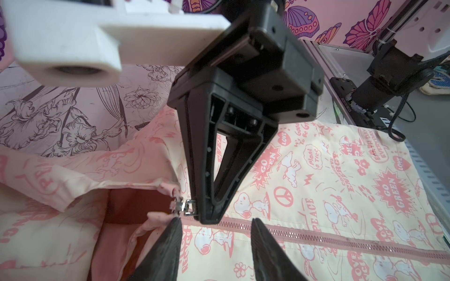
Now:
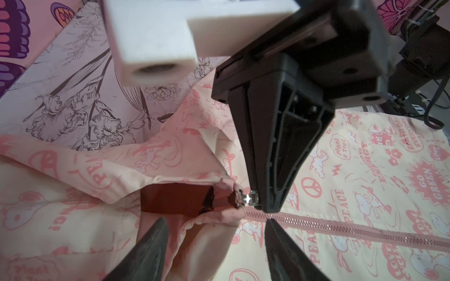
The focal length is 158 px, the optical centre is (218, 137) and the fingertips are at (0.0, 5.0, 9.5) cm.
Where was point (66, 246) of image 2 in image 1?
[14, 260]
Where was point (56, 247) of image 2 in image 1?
[3, 261]
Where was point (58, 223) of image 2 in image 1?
[8, 235]
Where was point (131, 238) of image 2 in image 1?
[87, 250]
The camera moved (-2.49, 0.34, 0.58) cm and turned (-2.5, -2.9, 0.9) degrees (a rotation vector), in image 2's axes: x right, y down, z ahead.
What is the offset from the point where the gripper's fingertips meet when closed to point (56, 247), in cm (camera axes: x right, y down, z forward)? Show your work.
In image 1: (3, 261)
Lens distortion: small, but non-square pixels can throw off triangulation
Estimated depth ~ 12.5 cm
Right of the camera ~ -12.9 cm
Down from the camera ~ 8.2 cm
From the fingertips = (right, down, depth) - fingertips = (-12.9, 8.2, 12.5) - (0.0, 5.0, 9.5) = (-12.9, 3.2, 3.0) cm
Would closing now pinch that exact spot? no
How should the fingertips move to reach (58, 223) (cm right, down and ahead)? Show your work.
In image 1: (8, 235)
Lens distortion: small
With the camera's turn undone = (8, 235) rotated by (2.5, 2.9, -0.9) degrees = (35, 223)
Disparity in x = 35 - 58 = -23 px
Pixels from centre = 35 - 218 = -183 px
Depth = (focal length * move right - pixels from centre * move ahead) / disparity = (158 * (-2.49) - (-183) * 0.58) / (-23) = (-393.42 - (-106.14)) / (-23) = -287.28 / (-23) = 12.5 cm
Right of the camera ~ -12.7 cm
Down from the camera ~ 6.4 cm
From the fingertips = (right, down, depth) - fingertips = (-12.7, 6.4, 12.5) - (0.0, 5.0, 9.5) = (-12.7, 1.4, 3.0) cm
Would closing now pinch that exact spot? no
